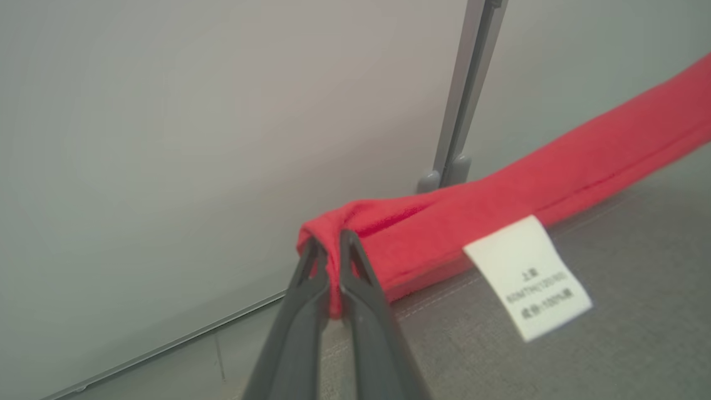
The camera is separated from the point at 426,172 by fifty-one centimetres.
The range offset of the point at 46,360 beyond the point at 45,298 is seven centimetres.
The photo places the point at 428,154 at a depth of forty-eight centimetres.
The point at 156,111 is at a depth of twenty-six centimetres.
